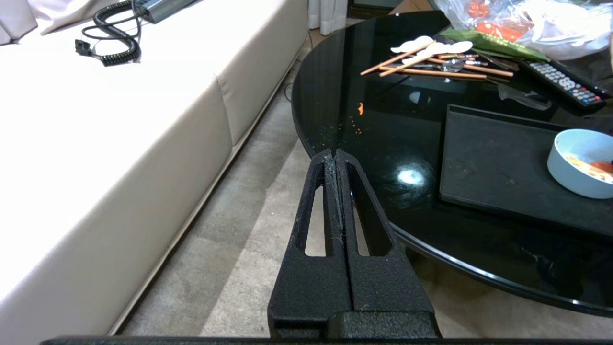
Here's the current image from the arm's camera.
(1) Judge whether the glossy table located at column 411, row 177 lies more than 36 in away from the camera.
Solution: no
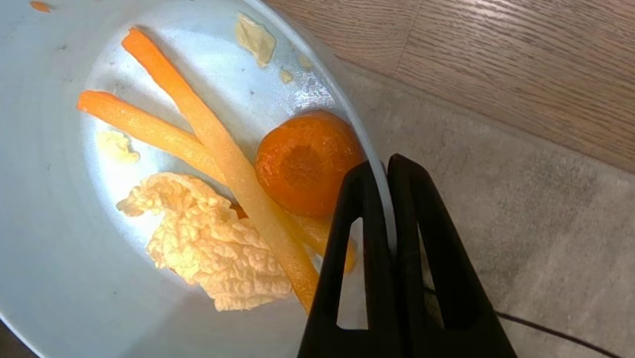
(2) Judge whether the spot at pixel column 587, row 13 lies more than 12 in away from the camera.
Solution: yes
